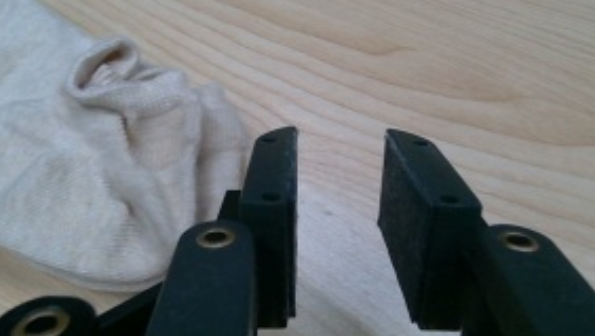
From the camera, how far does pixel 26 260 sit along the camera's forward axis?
0.440 feet

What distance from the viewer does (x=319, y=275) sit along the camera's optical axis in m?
0.134

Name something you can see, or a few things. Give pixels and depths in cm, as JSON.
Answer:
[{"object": "sock", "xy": [36, 142], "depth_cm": 15.3}]

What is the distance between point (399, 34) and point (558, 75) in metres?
0.067

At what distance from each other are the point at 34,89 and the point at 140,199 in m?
0.070

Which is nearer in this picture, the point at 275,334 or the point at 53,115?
the point at 275,334

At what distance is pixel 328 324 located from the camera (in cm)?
12.6

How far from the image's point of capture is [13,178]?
0.147 m

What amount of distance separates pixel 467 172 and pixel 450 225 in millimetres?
90

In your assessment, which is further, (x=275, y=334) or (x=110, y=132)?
(x=110, y=132)

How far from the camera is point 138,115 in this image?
0.144 m

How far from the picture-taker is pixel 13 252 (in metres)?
0.135

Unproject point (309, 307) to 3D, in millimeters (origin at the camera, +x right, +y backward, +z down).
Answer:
(3, -129, 39)

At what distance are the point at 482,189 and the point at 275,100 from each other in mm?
82

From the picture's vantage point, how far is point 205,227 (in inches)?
2.84

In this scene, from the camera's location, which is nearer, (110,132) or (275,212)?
(275,212)

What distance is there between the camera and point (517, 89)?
0.592 ft

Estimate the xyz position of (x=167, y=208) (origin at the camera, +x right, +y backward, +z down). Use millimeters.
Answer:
(-38, -136, 12)
